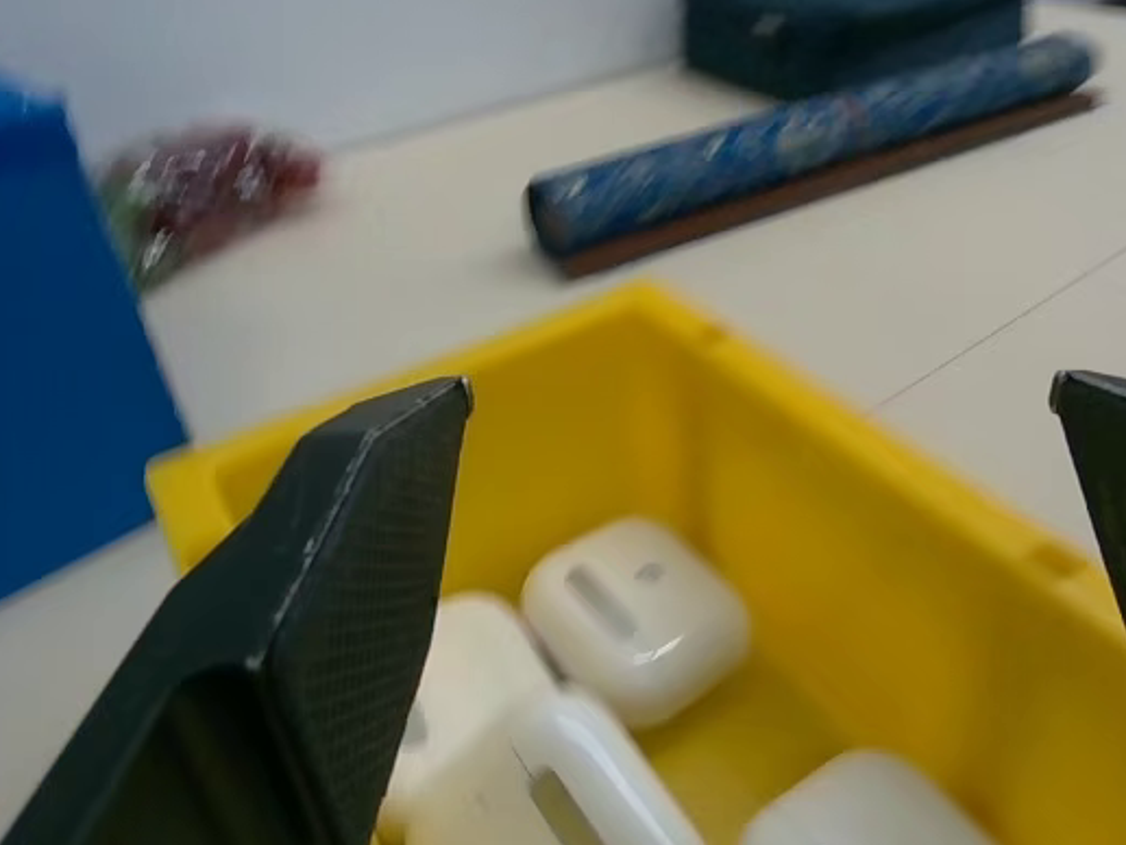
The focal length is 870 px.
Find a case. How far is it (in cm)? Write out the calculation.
Pixel: (632, 615)
Edges: (575, 538), (701, 697)
Apparent span = √((701 − 575)² + (697 − 538)²) = 203 px
Actual span ≈ 5.1 cm
Depth = focal length × actual span / apparent span = 870 × 5.1 / 203 = 21.9 cm
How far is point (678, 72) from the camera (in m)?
0.680
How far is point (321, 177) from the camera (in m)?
0.492
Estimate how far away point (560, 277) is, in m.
0.394
